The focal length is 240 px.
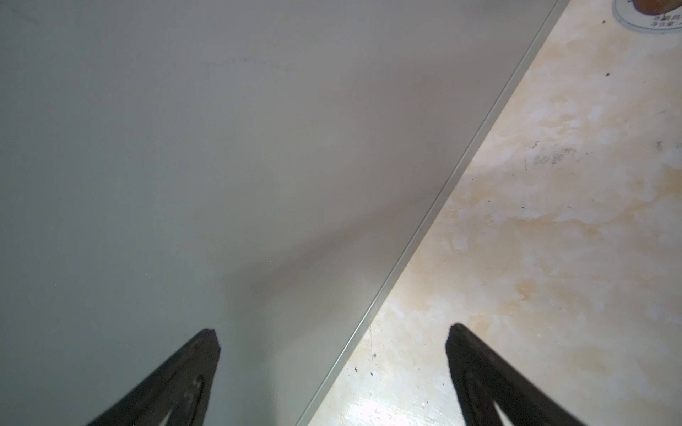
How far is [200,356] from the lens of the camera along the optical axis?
8.3cm

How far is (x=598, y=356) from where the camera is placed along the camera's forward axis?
6.23 inches

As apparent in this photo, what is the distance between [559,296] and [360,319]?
16.0 centimetres

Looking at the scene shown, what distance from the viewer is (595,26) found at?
211 mm

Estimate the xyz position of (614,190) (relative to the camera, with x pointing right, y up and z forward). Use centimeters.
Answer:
(20.8, 0.8, 17.5)

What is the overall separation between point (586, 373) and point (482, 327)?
0.059m

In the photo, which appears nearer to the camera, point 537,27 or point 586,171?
point 586,171

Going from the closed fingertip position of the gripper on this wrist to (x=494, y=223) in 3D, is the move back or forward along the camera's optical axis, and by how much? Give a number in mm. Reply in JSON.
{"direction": "forward", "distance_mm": 118}

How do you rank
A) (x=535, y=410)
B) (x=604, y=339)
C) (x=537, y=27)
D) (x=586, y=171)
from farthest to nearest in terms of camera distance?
(x=537, y=27) → (x=586, y=171) → (x=604, y=339) → (x=535, y=410)

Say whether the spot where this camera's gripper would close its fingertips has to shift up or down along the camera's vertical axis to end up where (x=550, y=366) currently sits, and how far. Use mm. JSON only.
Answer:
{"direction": "down", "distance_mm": 59}

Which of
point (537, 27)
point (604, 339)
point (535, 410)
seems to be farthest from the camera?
point (537, 27)

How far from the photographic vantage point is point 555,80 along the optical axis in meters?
0.216

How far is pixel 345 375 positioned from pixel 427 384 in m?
0.084

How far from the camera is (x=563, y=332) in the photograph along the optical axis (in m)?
0.170

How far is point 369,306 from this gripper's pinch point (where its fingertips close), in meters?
0.158

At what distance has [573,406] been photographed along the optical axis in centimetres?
15.8

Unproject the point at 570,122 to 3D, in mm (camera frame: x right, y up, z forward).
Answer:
(202, 63, 201)

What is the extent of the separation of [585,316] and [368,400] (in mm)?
186

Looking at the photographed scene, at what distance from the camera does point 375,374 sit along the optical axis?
9.13 inches

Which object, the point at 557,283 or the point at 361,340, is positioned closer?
the point at 557,283

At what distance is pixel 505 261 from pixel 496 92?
0.140 metres

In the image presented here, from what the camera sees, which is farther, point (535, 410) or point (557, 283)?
point (557, 283)

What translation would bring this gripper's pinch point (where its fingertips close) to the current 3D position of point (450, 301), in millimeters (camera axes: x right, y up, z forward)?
(108, -33, 119)

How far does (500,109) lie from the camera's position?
0.231 m

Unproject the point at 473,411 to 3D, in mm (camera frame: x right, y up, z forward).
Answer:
(47, -64, 79)

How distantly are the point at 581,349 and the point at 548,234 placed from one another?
0.246 ft

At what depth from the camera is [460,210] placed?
0.757 feet
